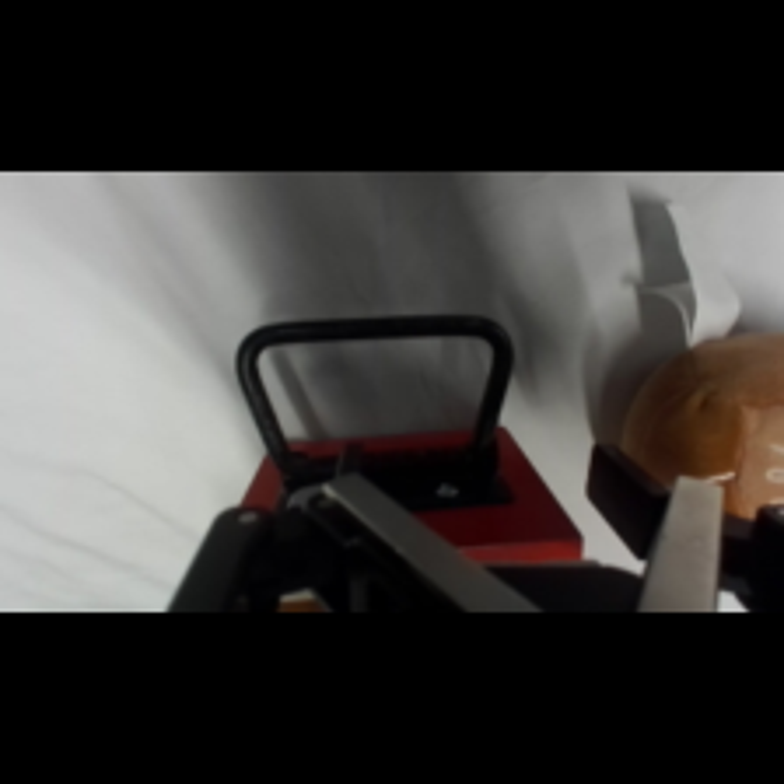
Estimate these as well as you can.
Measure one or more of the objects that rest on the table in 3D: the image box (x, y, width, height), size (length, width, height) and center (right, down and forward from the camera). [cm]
white paper piece: [640, 203, 102, 143]; [5.3, 3.1, 2.8]; [13.0, -4.9, 17.9] cm

